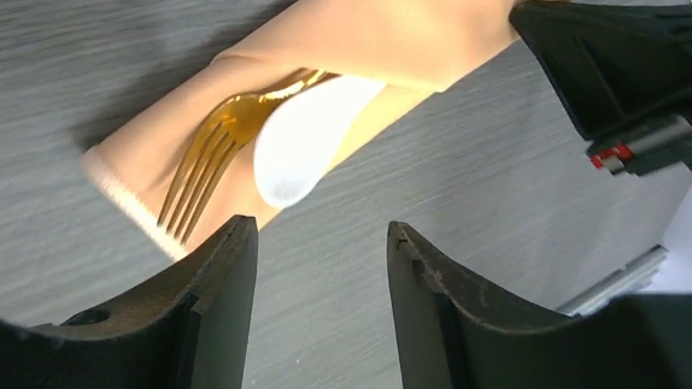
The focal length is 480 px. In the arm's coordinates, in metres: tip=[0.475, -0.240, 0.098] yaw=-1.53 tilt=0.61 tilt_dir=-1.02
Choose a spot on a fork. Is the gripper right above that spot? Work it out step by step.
Fork: pixel (235, 122)
Where the gripper would land: (235, 132)
Gap right in the picture ≈ 0.001 m
Gap up in the picture ≈ 0.004 m
Picture right, in the arm's axes = (cos(yaw), sin(yaw)) = (cos(-1.53), sin(-1.53)) = (0.041, -0.999)
Picture up, in the arm's axes = (-sin(yaw), cos(yaw)) = (0.999, 0.041)
Move = gap right × picture right + gap up × picture up = 0.001 × (0.041, -0.999) + 0.004 × (0.999, 0.041) = (0.004, -0.001) m
Target = tip + move = (0.475, -0.240) + (0.004, -0.001) = (0.479, -0.241) m
Length of the move = √(0.004² + (-0.001)²) = 0.004 m
Lined up (within 0.02 m)? 0.004 < 0.02, so yes
